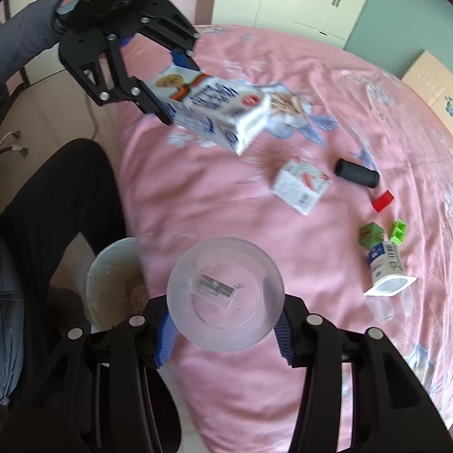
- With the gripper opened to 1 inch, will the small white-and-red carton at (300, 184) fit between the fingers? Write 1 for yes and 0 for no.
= 0
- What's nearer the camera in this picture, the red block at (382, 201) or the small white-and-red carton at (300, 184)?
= small white-and-red carton
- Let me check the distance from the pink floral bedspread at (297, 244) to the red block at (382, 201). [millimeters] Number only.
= 190
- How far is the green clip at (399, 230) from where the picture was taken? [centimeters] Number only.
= 27.6
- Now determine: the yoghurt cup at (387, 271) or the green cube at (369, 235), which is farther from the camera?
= green cube
